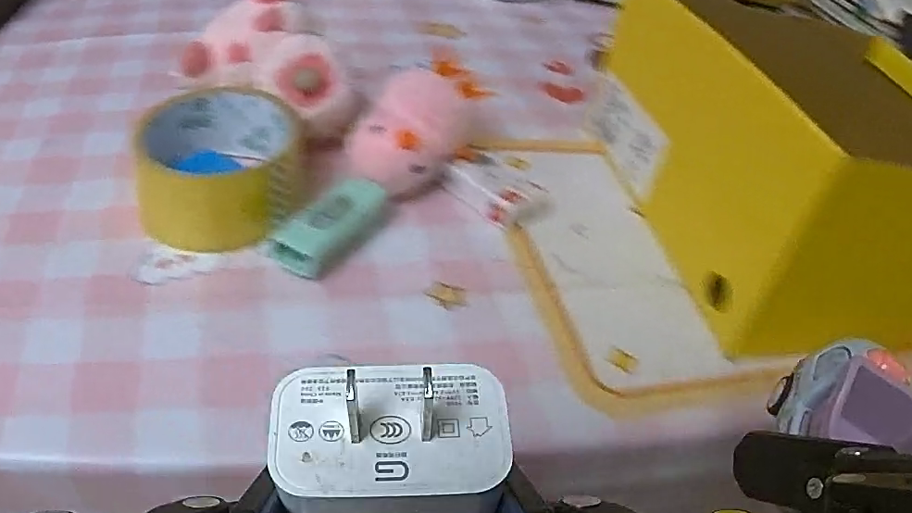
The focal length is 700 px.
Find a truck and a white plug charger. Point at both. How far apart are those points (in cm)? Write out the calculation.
Truck: pixel (857, 403), depth ≈ 15.0 cm
White plug charger: pixel (392, 454), depth ≈ 11.5 cm
Gap in the image plane ≈ 12.0 cm
Depth gap = 15.0 − 11.5 = 3.5 cm
Total distance = √(gap in the image plane² + depth gap²) = √(12.0² + 3.5²) = 12.5 cm
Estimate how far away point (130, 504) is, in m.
0.244
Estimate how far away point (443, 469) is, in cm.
11.4
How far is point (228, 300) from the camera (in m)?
0.300
